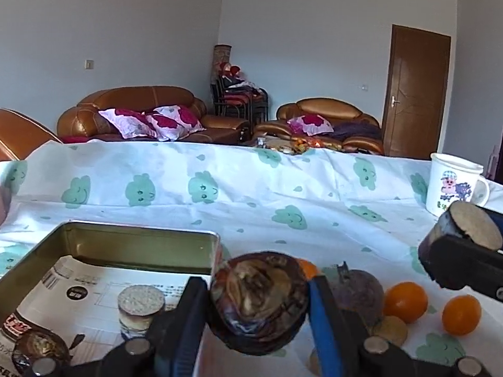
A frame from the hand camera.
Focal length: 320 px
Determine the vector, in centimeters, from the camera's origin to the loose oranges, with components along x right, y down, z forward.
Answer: (12.0, 7.8, 22.9)
